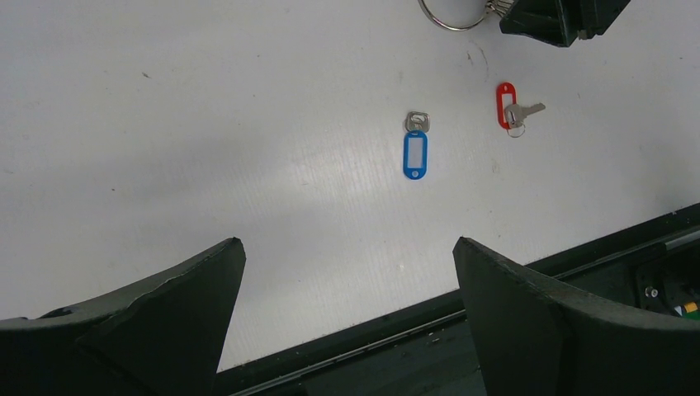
The estimated distance from the point at (345,214) to the blue-headed key at (415,153) is 3.6in.
In this image, the depth of the blue-headed key at (415,153) is roughly 14.1in.
The straight-line distance between the point at (78,55) and the point at (92,22) is 1.2in.
The point at (78,55) is at a depth of 11.5in.
As the crow flies, the point at (290,84) to the point at (333,371) is 11.2in.
Looking through the camera, the point at (290,84) is about 13.0in away.
The point at (465,143) and the point at (20,263) are 16.4in apart.
